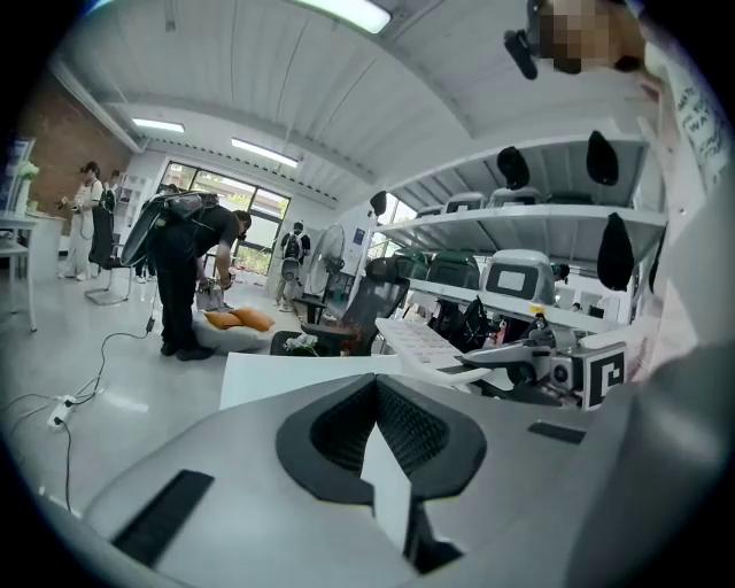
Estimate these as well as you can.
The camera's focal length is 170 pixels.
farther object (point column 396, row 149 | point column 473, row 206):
point column 396, row 149
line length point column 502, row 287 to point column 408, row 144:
263.3cm
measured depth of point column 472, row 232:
96.8cm
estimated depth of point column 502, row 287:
70.1cm
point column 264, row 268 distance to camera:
365.8cm
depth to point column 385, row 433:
9.2cm
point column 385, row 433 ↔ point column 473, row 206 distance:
127.6cm
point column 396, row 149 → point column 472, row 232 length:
233.3cm
